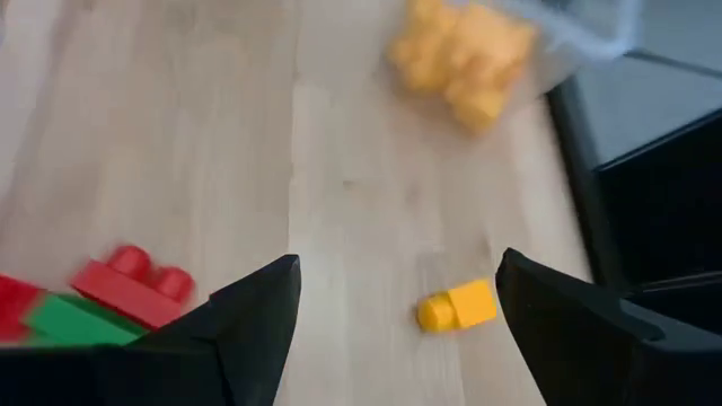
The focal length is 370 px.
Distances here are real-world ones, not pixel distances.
**The spot at column 160, row 299 from the spot at column 197, row 17, distance? Tell me briefly.**
26.2cm

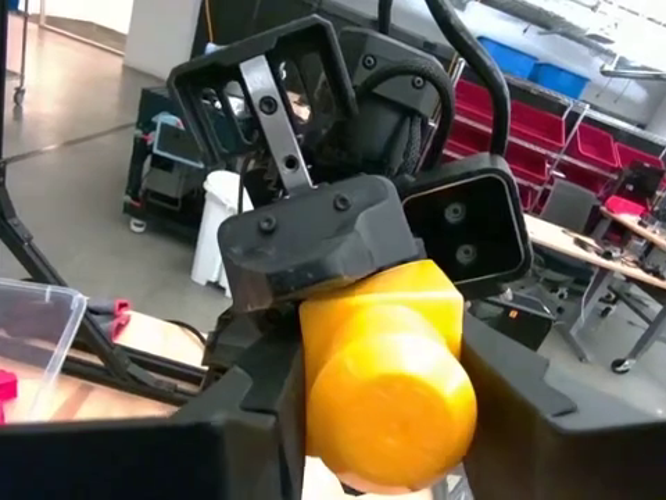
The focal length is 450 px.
**The spot at column 432, row 338 from the spot at column 572, row 143, distance? Tell me briefly.**
516.3cm

